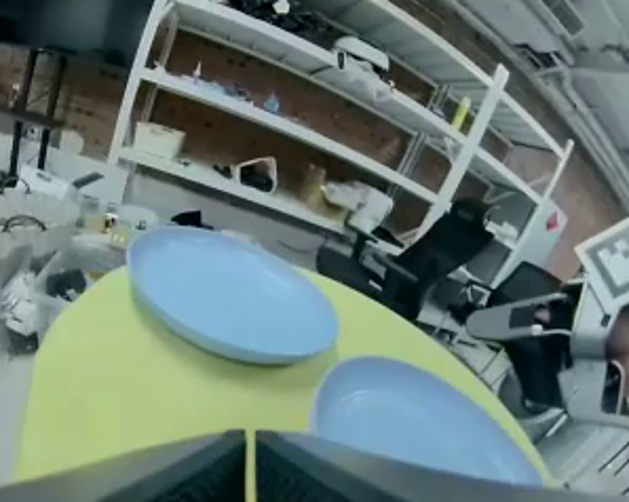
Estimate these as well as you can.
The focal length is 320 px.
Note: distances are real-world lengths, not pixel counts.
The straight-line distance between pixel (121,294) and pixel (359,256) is one hundred seventy-five centimetres.
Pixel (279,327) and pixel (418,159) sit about two hundred fifty-six centimetres from each other.
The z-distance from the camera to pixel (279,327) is thirty-four centimetres.
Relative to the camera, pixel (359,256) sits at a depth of one hundred ninety-six centimetres.
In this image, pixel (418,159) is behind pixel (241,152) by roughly forty-one centimetres.
